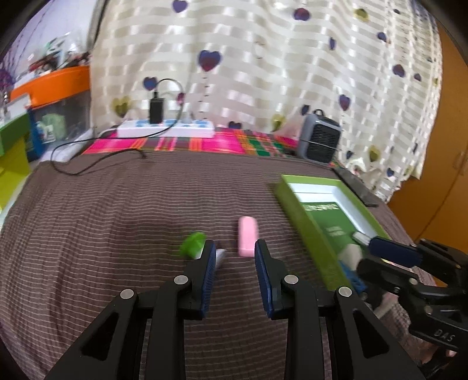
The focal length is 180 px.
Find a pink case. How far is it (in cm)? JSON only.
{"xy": [248, 236], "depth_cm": 18.7}
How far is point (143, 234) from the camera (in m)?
0.184
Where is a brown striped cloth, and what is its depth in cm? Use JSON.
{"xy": [116, 219], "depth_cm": 18.9}
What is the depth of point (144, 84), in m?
0.399
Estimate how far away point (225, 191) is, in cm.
27.5
